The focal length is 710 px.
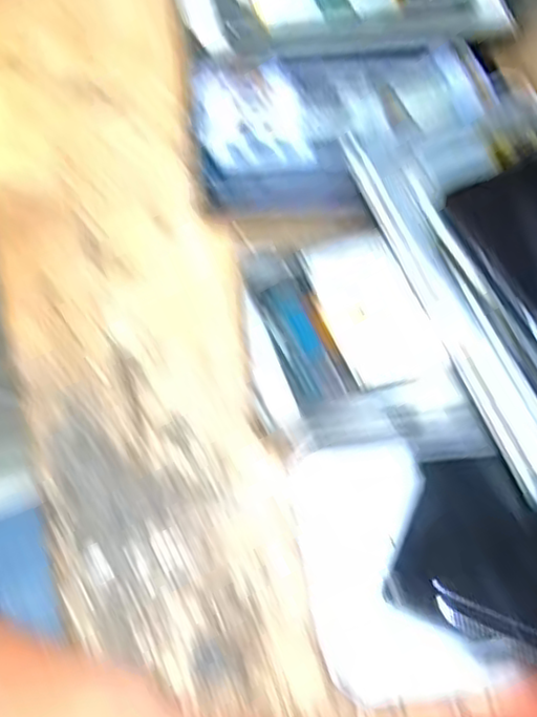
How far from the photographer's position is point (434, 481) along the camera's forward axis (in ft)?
0.987

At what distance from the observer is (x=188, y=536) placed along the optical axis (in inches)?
11.45

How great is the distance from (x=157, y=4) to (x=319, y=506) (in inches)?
12.12

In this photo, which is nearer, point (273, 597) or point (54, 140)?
point (273, 597)

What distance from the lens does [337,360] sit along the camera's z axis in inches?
12.41

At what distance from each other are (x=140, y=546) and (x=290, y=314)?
0.120m

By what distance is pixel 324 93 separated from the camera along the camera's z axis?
38.4 centimetres

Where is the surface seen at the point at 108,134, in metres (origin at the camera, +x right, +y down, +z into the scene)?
(-0.086, -0.119, 0.384)

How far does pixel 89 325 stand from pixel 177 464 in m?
0.082

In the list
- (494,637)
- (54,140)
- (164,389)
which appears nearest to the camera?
(494,637)

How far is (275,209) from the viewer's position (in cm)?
35.5

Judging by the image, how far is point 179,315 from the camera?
13.36 inches

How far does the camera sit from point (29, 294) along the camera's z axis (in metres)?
0.341

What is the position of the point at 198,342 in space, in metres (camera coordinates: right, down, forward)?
(-0.033, -0.007, 0.332)

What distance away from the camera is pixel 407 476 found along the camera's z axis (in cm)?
30.1

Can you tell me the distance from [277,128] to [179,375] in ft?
0.458

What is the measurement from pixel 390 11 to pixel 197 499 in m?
0.296

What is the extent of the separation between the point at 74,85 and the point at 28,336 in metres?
0.158

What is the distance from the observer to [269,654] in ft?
0.898

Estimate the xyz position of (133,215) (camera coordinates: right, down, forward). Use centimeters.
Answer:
(-6.9, -7.2, 36.4)

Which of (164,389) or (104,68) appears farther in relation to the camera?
(104,68)

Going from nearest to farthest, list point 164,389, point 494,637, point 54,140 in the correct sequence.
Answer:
point 494,637 → point 164,389 → point 54,140

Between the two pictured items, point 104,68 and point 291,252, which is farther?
point 104,68
